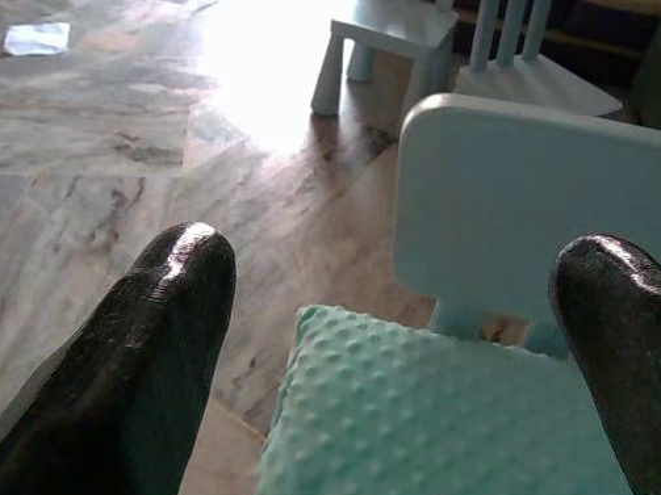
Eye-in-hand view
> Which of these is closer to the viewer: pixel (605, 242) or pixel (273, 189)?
pixel (605, 242)
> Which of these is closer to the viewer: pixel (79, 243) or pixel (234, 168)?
pixel (79, 243)
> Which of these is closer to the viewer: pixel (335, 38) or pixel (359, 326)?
pixel (359, 326)
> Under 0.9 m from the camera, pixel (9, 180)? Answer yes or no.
no
